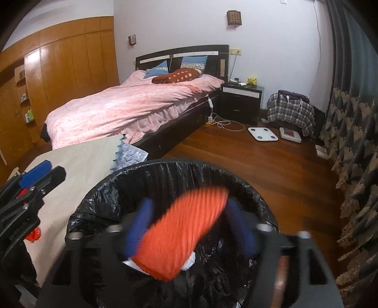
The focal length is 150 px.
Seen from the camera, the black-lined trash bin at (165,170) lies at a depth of 320 millimetres.
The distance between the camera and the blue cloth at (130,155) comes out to 539 millimetres.
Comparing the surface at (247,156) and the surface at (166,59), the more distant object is the surface at (166,59).
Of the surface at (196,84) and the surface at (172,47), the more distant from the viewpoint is the surface at (172,47).
